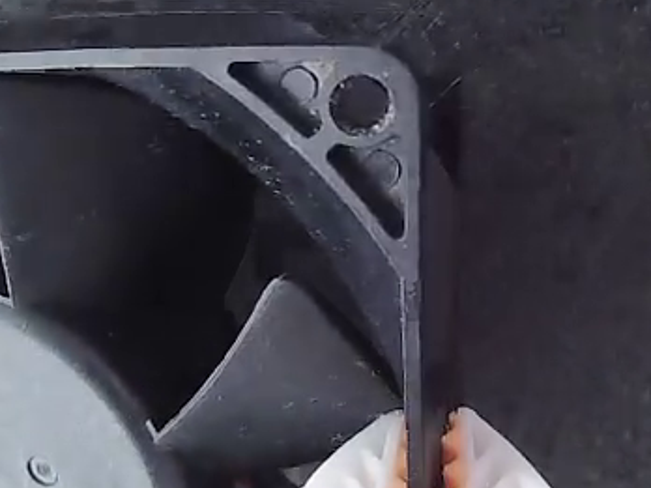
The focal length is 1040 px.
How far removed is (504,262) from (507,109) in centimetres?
2.3

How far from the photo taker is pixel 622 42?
0.440 ft

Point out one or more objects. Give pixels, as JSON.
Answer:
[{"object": "fan", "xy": [88, 363]}]

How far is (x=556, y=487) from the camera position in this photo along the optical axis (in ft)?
0.523

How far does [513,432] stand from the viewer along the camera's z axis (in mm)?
158

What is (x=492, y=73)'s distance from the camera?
5.49 inches

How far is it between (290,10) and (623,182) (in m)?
0.053

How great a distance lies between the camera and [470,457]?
13.5cm

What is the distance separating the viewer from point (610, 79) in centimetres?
13.6

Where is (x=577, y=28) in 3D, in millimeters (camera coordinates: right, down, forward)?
(34, -30, 135)

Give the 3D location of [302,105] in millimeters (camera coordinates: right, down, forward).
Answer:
(-3, -16, 119)

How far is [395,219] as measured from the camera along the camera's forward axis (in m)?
0.121

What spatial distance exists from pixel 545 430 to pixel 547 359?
1.2cm

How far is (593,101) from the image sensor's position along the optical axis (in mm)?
138
